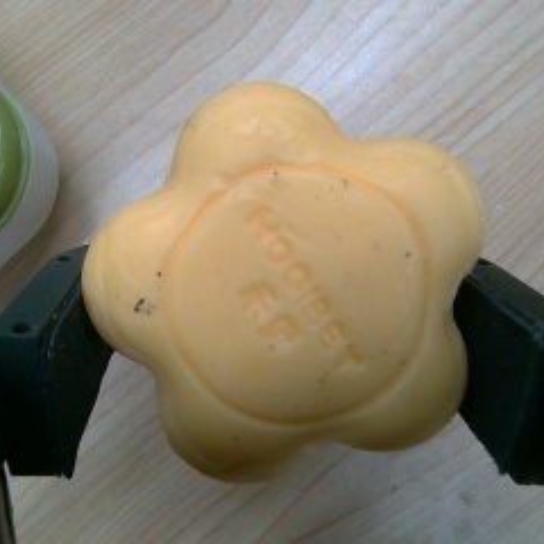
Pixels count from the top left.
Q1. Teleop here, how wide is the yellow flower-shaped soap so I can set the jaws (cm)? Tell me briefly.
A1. About 5.2 centimeters across.

